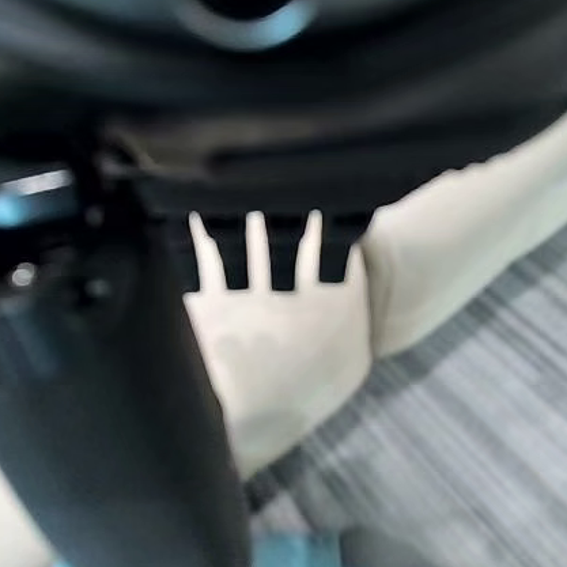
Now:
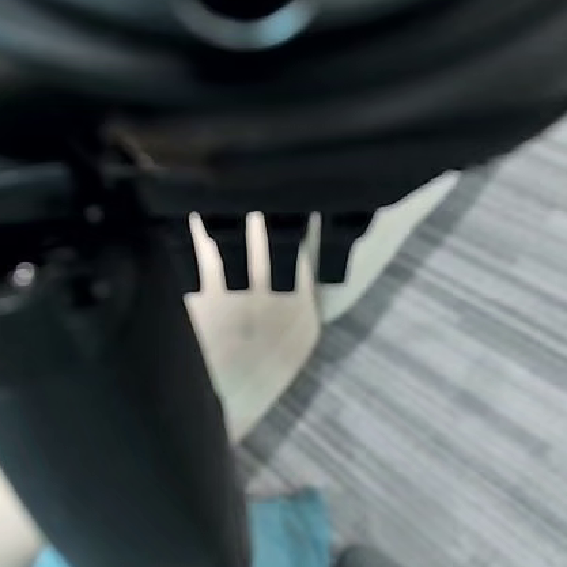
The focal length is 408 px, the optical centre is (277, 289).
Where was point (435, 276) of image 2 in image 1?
[520, 324]
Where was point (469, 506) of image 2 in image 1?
out of view
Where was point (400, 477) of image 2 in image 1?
[430, 546]
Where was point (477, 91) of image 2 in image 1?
on the gripper
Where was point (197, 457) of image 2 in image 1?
on the gripper
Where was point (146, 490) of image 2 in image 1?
on the gripper
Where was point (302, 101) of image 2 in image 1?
on the gripper
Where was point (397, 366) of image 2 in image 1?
[452, 420]
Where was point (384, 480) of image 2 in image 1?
[411, 543]
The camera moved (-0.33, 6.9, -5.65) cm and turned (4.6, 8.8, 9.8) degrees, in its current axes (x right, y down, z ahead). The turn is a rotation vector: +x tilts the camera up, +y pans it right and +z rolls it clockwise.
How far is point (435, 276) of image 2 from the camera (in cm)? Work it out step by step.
Match in image 1: (520, 324)
Lens distortion: small
Corrected for the turn = (520, 324) rotated by (-4.6, -8.8, -9.8) degrees = (448, 319)
Disparity in y = 319 - 276 = 43 px
Pixels from centre = 319 - 289 = 30 px
Depth = (focal length * move down - pixels from centre * move ahead) / disparity = (408 * 6.9 - 30 * (-5.65)) / 43 = (2815.2 - (-169.5)) / 43 = 2984.7 / 43 = 69.4 cm
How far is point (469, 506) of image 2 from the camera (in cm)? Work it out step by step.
Match in image 1: out of view, so can't triangulate
Estimated depth: about 54.0 cm
